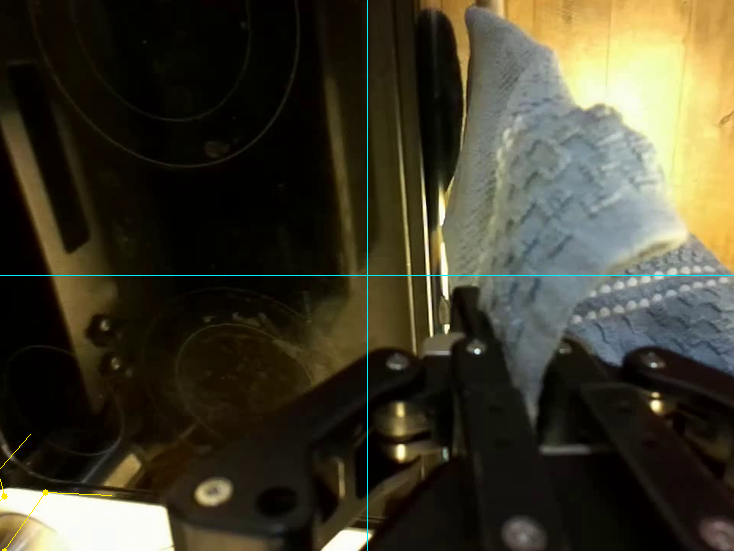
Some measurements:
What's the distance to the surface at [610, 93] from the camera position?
1.229 meters
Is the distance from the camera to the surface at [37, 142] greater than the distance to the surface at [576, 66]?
Nope
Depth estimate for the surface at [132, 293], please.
0.564 meters
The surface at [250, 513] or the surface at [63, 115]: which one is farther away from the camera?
The surface at [63, 115]
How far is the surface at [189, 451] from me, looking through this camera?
0.634 meters
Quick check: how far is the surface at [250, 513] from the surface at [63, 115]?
0.518 meters
